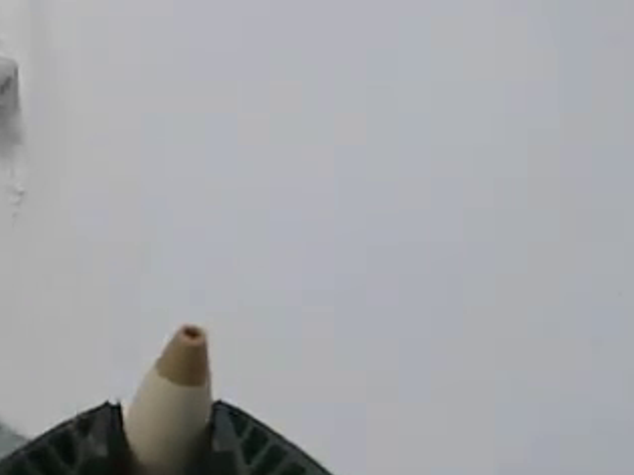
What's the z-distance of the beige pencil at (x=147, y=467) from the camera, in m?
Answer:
about 0.122 m
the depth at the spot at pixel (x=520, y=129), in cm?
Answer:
about 44.5 cm
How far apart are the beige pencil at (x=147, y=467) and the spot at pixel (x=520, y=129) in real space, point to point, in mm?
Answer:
about 354 mm
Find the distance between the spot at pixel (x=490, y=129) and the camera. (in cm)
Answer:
about 45.2 cm
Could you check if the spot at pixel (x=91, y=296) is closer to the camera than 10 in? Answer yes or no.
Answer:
no
